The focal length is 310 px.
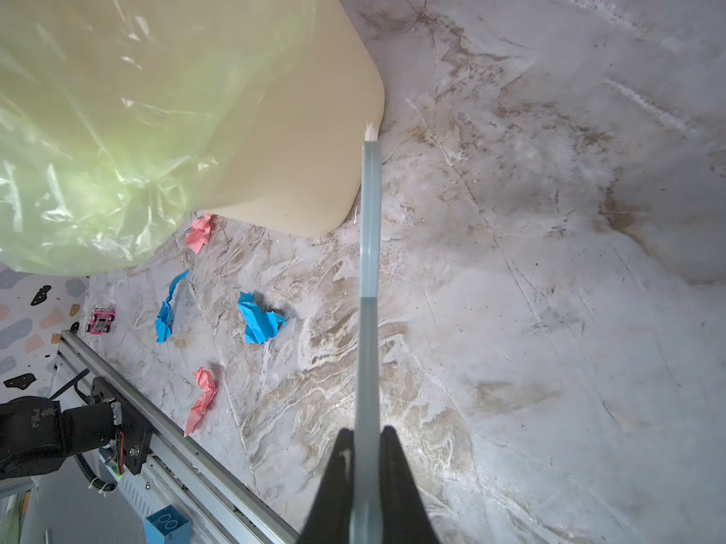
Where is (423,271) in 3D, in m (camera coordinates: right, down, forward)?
(0.054, 0.000, 0.273)

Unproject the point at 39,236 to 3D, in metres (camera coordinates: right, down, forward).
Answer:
(-0.136, -0.014, 0.130)

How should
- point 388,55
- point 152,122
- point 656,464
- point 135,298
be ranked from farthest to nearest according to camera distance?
point 135,298 → point 388,55 → point 656,464 → point 152,122

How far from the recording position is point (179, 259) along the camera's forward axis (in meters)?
0.475

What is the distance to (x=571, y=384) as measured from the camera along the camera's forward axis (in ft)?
0.689

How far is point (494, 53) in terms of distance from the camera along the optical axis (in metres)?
0.263

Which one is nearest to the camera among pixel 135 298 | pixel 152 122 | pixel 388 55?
pixel 152 122

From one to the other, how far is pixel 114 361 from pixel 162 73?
597 millimetres

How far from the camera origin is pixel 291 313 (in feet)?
1.138

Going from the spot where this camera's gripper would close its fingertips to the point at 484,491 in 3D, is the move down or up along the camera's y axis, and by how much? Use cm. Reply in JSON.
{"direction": "down", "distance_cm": 10.5}

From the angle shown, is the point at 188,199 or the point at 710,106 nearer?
the point at 188,199

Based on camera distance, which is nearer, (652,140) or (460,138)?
(652,140)

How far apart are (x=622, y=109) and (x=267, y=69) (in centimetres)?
23.9

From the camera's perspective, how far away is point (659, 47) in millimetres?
206

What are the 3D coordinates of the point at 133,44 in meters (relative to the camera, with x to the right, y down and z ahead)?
(-0.087, -0.081, 0.116)

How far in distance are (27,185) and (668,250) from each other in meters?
0.330

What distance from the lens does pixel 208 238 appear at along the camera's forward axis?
1.449 feet

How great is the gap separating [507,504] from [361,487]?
0.209 meters

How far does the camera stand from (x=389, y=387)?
0.277m

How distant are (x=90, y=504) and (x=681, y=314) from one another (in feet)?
2.670

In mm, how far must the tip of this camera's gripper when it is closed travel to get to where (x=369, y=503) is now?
21

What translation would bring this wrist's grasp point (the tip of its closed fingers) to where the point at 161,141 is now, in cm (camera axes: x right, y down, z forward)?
(-8.1, -9.9, 2.9)

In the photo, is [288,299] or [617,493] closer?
[617,493]

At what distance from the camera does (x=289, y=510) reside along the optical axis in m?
0.319

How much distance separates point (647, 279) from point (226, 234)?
43.9cm

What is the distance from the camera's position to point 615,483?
19.3 centimetres

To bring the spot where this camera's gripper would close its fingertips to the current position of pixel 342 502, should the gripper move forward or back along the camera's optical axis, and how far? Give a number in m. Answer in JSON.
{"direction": "back", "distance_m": 0.029}
